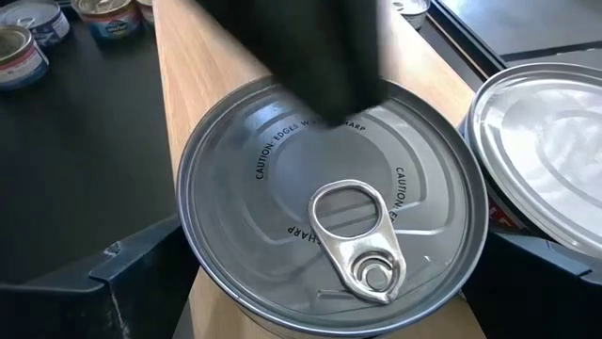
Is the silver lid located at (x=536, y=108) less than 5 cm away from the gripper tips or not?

no

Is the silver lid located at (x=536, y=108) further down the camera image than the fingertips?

no

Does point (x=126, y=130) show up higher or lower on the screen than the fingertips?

higher

